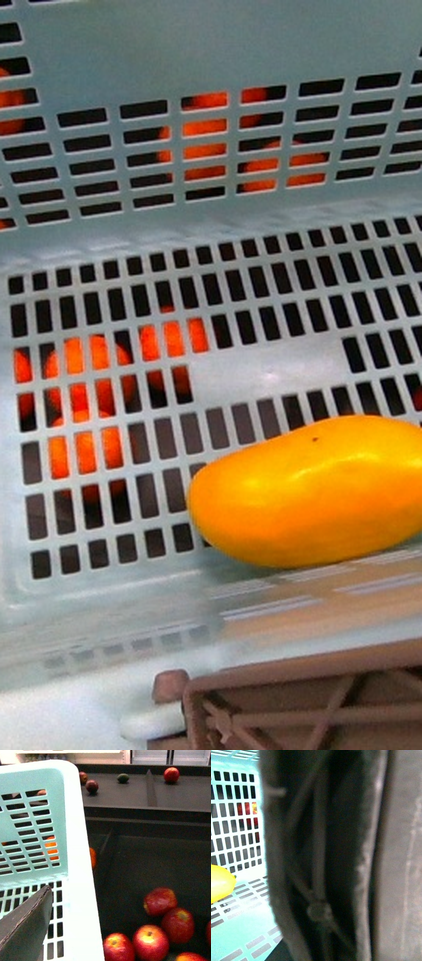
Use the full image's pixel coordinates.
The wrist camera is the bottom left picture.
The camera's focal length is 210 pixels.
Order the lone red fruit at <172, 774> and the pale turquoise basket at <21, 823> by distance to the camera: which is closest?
The pale turquoise basket
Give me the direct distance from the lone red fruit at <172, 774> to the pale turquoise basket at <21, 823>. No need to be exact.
108 centimeters
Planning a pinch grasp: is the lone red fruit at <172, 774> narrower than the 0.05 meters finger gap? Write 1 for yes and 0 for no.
0
